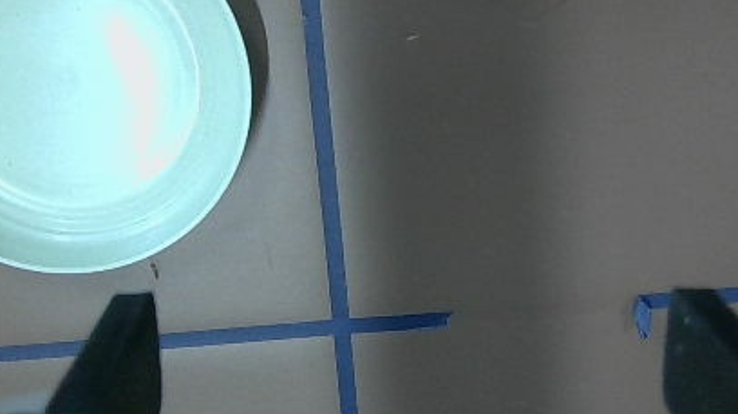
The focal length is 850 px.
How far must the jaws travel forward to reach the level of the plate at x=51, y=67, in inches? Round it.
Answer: The plate at x=51, y=67: 11 inches.
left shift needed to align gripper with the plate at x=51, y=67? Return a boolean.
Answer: true
